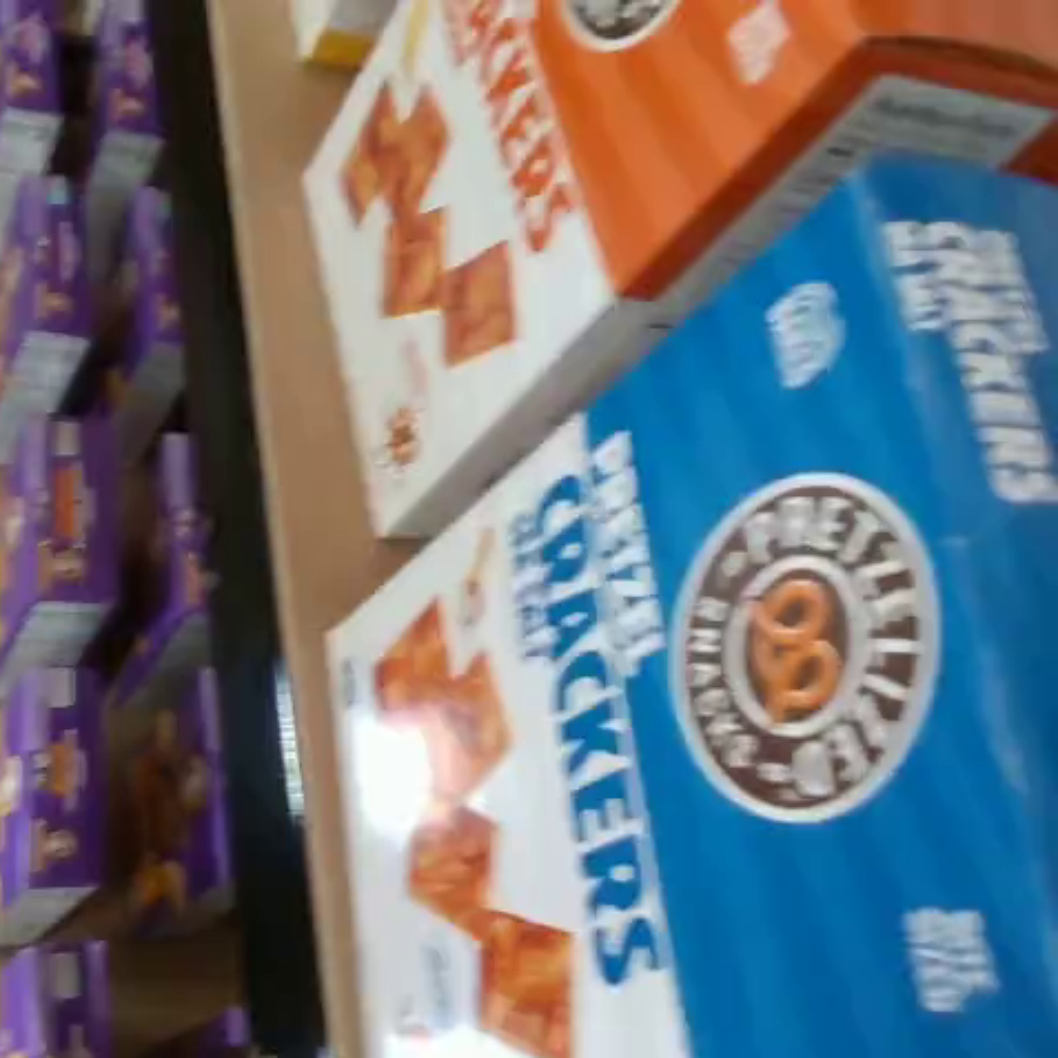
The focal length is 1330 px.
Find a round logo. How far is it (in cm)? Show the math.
Location: (808, 608)
Edges: (788, 821), (821, 475)
Size in the image = sqrt((821 - 788)^2 + (821 - 475)^2) = 348 px
Real size ≈ 5.7 cm
Depth = focal length * real size / size in the image = 1330 * 5.7 / 348 = 21.8 cm
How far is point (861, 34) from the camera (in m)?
0.250
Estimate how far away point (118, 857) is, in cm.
102.1
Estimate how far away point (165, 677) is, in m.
1.019
